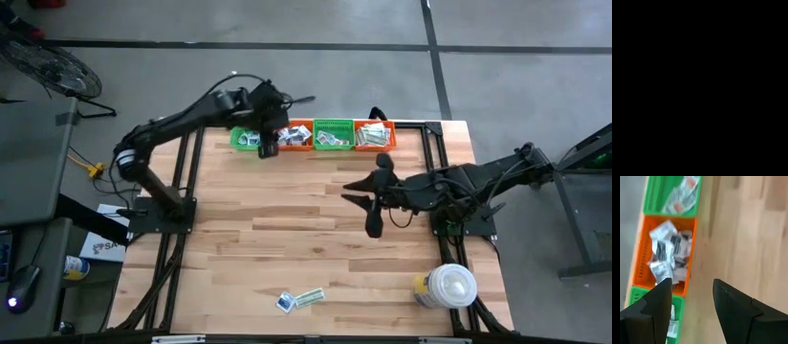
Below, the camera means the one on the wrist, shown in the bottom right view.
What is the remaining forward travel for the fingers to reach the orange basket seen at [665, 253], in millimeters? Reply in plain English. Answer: Along where the gripper points, the separation between its tips and the orange basket seen at [665, 253] is 169 millimeters.
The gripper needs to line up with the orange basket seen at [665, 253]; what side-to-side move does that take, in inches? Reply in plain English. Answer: Measured sideways from the fingers, the position of the orange basket seen at [665, 253] is 1.6 inches left.
